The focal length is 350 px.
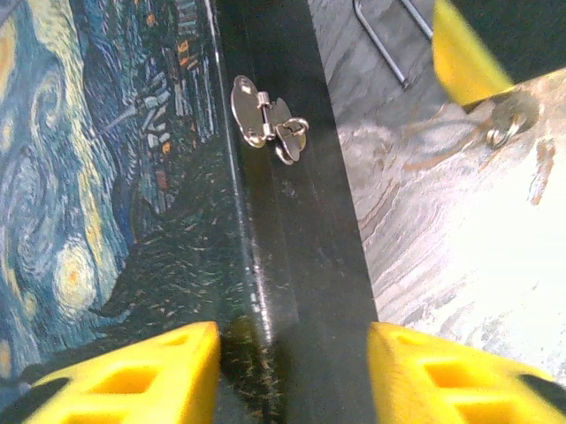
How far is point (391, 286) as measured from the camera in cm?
15.2

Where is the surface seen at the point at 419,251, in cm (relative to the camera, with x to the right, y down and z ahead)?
(5.6, 1.6, 14.7)

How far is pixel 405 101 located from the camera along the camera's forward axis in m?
0.154

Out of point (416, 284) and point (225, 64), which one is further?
point (416, 284)

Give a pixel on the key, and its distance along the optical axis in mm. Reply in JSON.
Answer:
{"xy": [502, 132], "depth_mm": 133}

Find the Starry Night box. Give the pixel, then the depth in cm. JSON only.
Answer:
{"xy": [88, 177], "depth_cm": 13.0}

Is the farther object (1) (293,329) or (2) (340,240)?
(2) (340,240)

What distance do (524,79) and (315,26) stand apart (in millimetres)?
123

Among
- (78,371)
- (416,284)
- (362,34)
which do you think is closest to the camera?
(78,371)

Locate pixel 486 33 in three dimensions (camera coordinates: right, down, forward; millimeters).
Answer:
(53, -47, 91)

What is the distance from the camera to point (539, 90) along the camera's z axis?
0.128m

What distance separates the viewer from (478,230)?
135mm

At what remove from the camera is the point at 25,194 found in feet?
0.526

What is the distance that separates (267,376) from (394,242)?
0.306ft

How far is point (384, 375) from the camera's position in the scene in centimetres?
8.1

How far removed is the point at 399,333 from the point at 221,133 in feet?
0.221

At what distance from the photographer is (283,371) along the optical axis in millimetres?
83

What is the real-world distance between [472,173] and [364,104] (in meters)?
0.058

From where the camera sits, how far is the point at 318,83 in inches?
6.37
